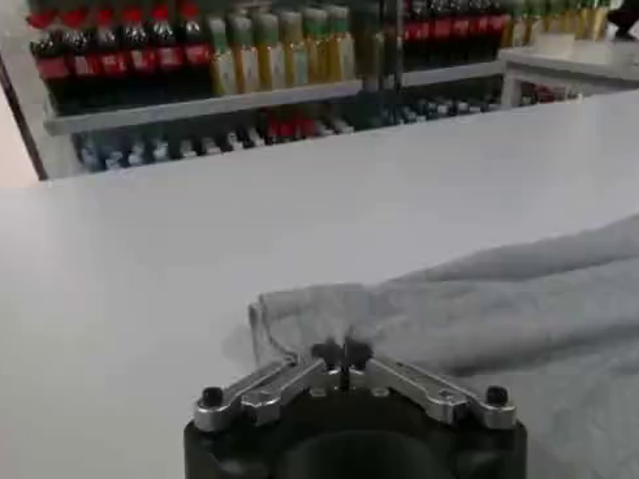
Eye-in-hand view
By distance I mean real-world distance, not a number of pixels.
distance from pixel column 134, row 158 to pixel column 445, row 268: 45.1 in
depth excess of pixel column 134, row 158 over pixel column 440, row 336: 38.9 in
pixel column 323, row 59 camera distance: 50.1 in
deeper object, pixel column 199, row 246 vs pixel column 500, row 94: pixel column 500, row 94
